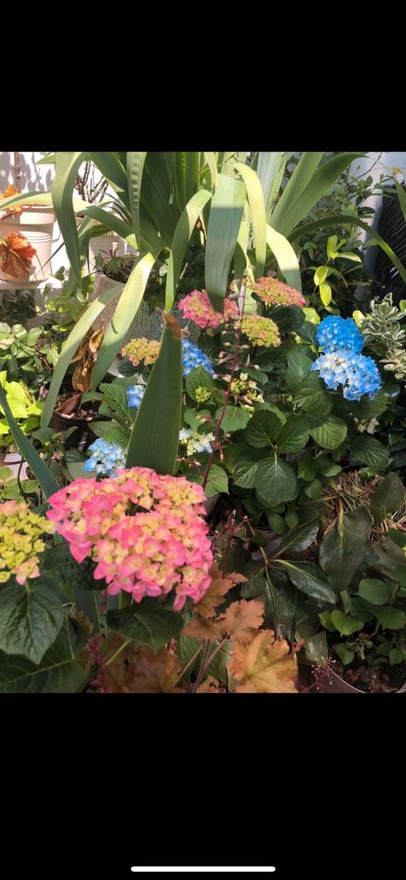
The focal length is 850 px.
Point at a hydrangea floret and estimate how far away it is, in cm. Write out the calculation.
Position in the image: (138, 532)
Opposite edges: (56, 493), (208, 566)
Span in the image = √((208 - 56)² + (566 - 493)²) = 169 px
Physical span ≈ 17.3 cm
Depth = focal length × physical span / span in the image = 850 × 17.3 / 169 = 87.0 cm
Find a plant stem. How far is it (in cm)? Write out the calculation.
Position in the image: (227, 391)
Opposite edges: (205, 487), (246, 285)
Span in the image = √((246 - 205)² + (487 - 285)²) = 206 px
Physical span ≈ 27.9 cm
Depth = focal length × physical span / span in the image = 850 × 27.9 / 206 = 115.1 cm
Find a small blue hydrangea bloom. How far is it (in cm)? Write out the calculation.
Position in the image: (349, 373)
Opposite edges: (315, 360), (380, 386)
Span in the image = √((380 - 315)² + (386 - 360)²) = 70 px
Physical span ≈ 11.7 cm
Depth = focal length × physical span / span in the image = 850 × 11.7 / 70 = 142.1 cm
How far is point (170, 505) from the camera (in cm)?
90.5
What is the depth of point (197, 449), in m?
1.38
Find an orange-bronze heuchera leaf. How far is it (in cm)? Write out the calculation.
Position in the image: (264, 665)
Opposite edges: (231, 659), (296, 673)
Span in the image = √((296 - 231)² + (673 - 659)²) = 66 px
Physical span ≈ 7.9 cm
Depth = focal length × physical span / span in the image = 850 × 7.9 / 66 = 101.7 cm
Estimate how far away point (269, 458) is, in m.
1.47
